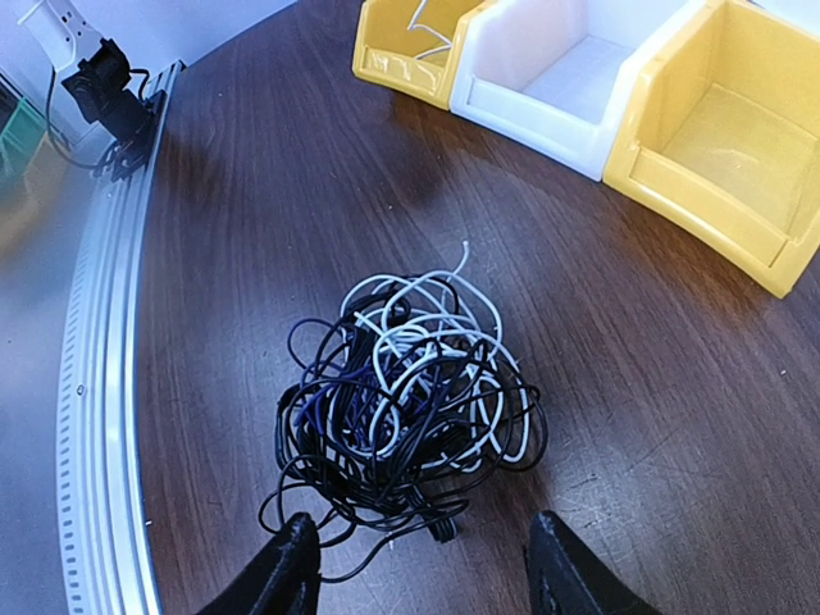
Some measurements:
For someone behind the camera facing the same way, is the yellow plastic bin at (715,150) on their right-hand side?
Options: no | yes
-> yes
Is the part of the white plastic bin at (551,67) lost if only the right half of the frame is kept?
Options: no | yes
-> no
